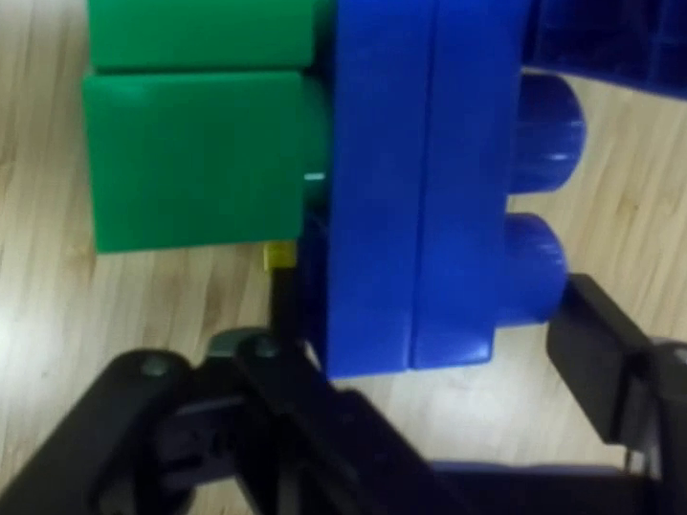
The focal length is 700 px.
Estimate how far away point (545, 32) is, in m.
0.131
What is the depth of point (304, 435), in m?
0.092
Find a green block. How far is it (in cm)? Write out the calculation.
Location: (198, 139)
Opposite edges: (202, 73), (206, 243)
Apparent size = √((206 - 202)² + (243 - 73)²) = 170 px
Physical size ≈ 3.0 cm
Distance = focal length × physical size / apparent size = 700 × 3.0 / 170 = 12.4 cm
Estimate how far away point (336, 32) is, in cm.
12.1
